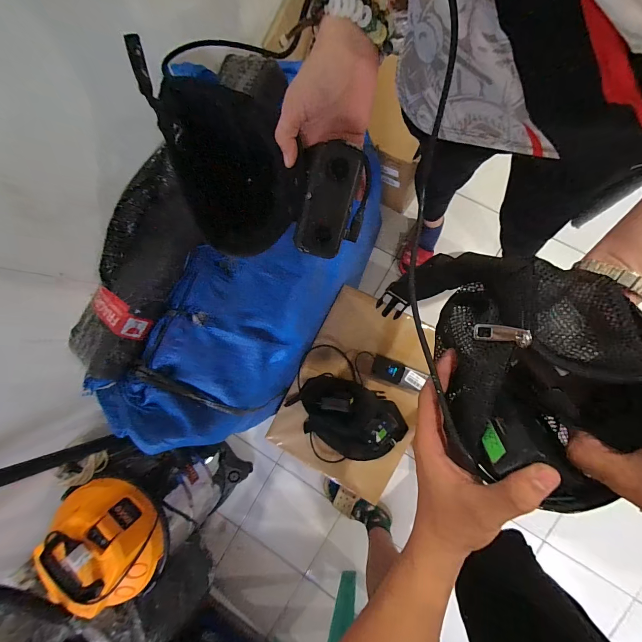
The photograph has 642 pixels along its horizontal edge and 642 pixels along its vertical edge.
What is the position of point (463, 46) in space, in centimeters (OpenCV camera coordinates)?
(14.4, -27.8, 32.2)

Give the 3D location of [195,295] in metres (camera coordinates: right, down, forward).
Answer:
(-0.245, -0.051, 0.622)

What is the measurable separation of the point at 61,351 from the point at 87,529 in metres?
0.41

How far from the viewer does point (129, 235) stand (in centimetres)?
62.3

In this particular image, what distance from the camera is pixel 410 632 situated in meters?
0.26

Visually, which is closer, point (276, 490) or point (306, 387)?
point (306, 387)

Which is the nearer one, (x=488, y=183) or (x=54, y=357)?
(x=54, y=357)

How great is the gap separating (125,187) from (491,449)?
2.312 ft

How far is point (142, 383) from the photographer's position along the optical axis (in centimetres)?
61.1

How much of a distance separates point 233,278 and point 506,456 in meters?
0.53

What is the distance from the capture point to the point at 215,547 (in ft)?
3.86

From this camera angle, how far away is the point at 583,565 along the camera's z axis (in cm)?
106.0

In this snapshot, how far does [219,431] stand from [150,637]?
69.0 cm

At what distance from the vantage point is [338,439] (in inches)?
36.52

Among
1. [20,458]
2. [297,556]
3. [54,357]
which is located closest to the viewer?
[54,357]

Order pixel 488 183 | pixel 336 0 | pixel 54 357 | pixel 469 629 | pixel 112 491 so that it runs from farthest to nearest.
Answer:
pixel 488 183, pixel 112 491, pixel 54 357, pixel 469 629, pixel 336 0

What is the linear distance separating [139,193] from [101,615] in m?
1.04

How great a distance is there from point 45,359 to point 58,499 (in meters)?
0.49

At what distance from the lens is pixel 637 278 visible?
264mm

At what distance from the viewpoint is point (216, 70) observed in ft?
2.02

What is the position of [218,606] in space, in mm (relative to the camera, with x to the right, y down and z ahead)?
(-368, 1023, 1138)

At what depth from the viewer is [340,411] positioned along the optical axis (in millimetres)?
909

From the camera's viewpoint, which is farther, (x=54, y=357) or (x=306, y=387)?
(x=306, y=387)
